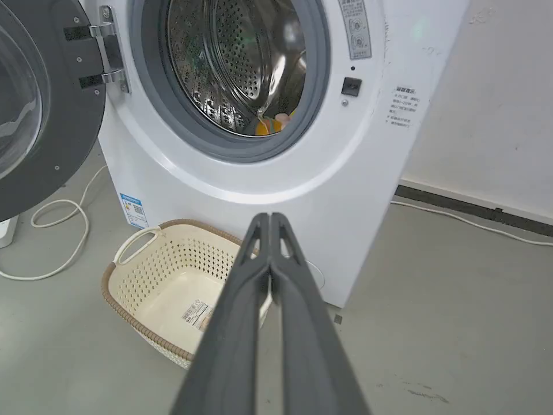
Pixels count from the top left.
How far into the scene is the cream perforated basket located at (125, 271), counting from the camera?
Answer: 550 millimeters
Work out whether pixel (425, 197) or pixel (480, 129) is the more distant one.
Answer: Pixel (425, 197)
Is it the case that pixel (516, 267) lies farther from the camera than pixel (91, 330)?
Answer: Yes
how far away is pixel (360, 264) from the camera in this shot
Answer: 530 millimeters
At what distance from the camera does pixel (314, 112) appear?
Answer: 418 millimeters
